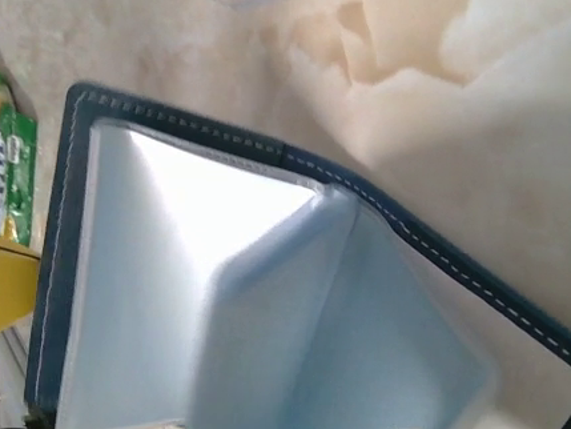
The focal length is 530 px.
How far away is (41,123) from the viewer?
39.0cm

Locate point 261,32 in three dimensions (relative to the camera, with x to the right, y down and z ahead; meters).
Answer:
(-0.008, -0.057, 0.170)

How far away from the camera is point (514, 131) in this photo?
0.104m

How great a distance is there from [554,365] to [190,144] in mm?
96

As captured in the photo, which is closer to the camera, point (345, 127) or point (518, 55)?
point (518, 55)

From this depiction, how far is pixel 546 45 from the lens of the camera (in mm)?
99

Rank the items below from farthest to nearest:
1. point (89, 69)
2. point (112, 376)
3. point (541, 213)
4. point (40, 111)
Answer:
point (40, 111)
point (89, 69)
point (112, 376)
point (541, 213)

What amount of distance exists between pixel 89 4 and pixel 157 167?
204 millimetres

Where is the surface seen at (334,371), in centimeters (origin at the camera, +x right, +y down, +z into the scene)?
(1.3, 4.2, 13.7)

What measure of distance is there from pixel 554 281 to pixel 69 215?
0.403 feet

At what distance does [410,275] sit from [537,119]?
1.69 inches

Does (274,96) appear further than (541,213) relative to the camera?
Yes

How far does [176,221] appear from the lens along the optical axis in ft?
0.440

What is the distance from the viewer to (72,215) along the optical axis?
0.483ft

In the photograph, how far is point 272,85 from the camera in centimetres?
16.6

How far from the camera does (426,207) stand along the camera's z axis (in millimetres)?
121

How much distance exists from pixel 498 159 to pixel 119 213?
0.310 ft

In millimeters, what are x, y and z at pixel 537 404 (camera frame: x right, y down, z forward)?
(50, 38, 101)

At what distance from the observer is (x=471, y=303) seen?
11.2cm

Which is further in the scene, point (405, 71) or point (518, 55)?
point (405, 71)

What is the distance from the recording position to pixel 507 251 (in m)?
0.105

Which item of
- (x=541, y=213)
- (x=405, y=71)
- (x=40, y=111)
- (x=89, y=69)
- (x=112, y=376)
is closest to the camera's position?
(x=541, y=213)

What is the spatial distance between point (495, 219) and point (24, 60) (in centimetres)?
41.8
